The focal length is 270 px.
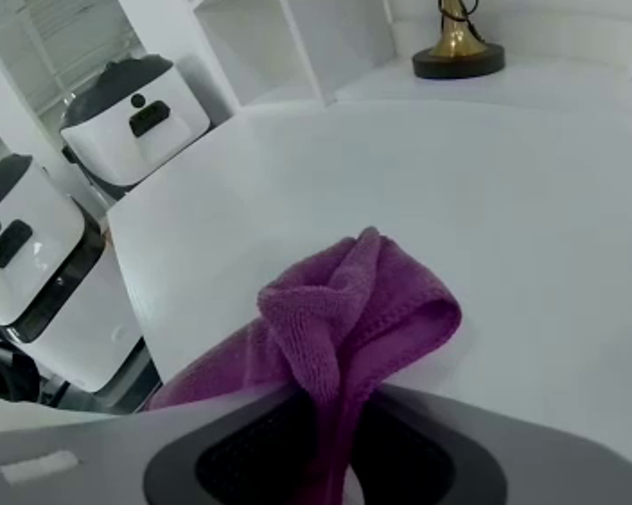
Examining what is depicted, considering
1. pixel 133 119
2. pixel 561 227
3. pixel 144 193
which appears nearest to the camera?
pixel 561 227

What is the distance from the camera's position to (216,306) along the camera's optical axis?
19.1 centimetres

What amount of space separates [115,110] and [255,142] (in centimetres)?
80.7

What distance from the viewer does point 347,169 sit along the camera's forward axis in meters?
0.250

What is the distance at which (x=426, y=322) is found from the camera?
0.101 metres

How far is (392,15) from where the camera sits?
40.3cm

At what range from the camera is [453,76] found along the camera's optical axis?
28.1 centimetres

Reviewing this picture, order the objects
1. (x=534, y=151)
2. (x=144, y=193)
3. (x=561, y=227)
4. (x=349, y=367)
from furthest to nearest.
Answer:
(x=144, y=193) → (x=534, y=151) → (x=561, y=227) → (x=349, y=367)

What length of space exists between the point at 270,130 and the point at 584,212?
41.3 centimetres

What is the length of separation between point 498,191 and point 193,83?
1.481 metres

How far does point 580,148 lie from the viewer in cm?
15.6

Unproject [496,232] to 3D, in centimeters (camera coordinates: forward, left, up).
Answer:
(14.5, -11.0, 1.2)

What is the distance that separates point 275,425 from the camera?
7.5cm

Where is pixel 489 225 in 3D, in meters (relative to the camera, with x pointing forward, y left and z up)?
(0.150, -0.108, 0.017)

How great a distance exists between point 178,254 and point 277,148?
0.615ft

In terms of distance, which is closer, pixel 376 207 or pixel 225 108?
pixel 376 207

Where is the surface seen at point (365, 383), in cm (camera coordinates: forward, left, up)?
(9.0, -1.7, -4.7)

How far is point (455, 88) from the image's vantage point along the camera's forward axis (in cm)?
27.2

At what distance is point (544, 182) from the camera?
6.00 inches

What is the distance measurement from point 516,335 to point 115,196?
1.262 m

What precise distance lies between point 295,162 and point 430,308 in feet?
0.799

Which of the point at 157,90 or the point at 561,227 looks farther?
the point at 157,90

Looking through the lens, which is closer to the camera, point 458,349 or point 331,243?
point 458,349
